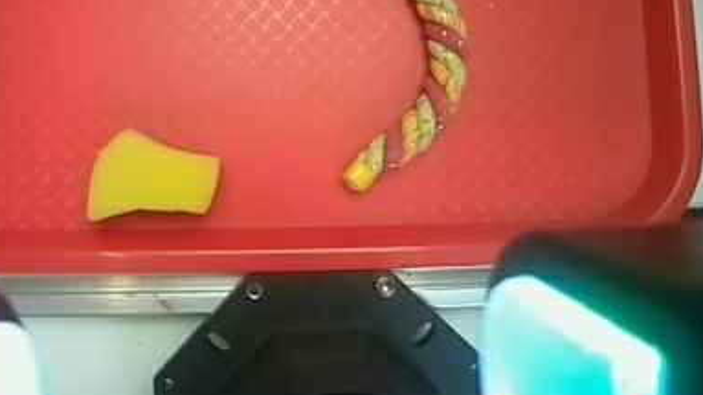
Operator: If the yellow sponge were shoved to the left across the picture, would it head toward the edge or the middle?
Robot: The edge
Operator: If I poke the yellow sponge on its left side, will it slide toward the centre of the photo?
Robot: Yes
